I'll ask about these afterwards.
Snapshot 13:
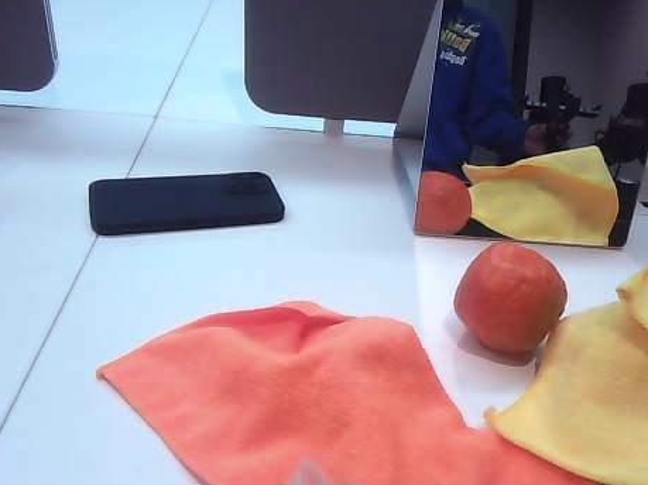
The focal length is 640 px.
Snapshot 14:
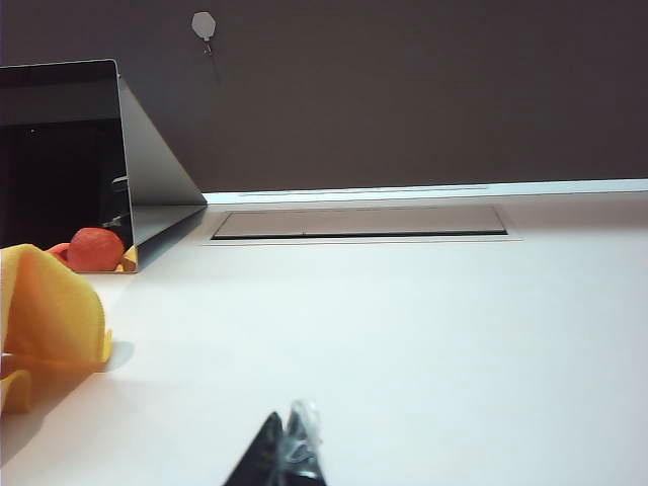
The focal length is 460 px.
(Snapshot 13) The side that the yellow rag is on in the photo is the right.
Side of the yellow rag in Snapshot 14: left.
